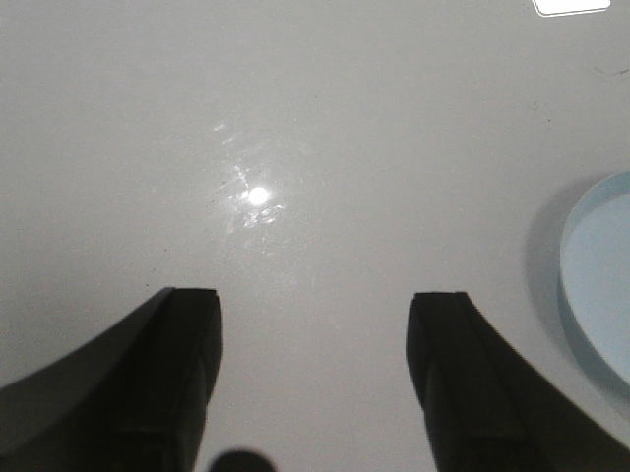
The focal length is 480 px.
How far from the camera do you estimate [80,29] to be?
0.478 metres

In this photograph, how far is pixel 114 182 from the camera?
1.310 feet

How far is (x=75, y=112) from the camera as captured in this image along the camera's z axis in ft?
1.420

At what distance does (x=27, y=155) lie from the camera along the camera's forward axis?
413mm

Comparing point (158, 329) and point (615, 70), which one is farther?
point (615, 70)

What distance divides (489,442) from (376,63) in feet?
1.366

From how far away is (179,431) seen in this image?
0.077m

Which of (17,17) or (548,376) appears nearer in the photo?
(548,376)

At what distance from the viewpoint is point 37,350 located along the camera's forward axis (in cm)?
34.0

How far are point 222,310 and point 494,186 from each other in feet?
0.762

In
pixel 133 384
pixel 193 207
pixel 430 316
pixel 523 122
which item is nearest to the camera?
pixel 133 384

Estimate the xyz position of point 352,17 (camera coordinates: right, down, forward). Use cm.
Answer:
(3.6, -19.3, 47.5)

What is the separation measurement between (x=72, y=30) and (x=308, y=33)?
0.232 meters

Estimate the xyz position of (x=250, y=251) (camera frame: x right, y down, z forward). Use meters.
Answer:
(-0.050, 0.028, 0.368)

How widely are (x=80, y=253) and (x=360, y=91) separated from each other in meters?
0.268

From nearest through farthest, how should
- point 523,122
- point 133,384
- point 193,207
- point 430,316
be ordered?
1. point 133,384
2. point 430,316
3. point 193,207
4. point 523,122

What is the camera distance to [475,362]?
0.286 ft

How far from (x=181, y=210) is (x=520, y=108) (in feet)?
0.982

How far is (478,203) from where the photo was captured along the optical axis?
1.251 feet

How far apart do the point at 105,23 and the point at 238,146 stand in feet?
0.673

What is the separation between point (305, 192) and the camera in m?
0.390

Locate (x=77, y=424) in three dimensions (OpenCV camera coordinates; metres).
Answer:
(-0.033, 0.029, 0.068)

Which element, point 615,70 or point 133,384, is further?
point 615,70
